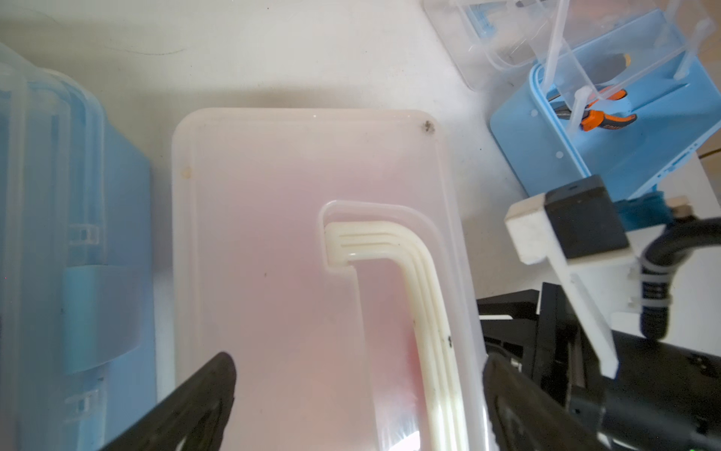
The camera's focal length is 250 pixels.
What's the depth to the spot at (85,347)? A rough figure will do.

12 cm.

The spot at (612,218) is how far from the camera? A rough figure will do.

13 cm.

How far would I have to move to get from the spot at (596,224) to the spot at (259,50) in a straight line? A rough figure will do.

32 cm.

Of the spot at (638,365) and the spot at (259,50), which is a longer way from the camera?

The spot at (259,50).

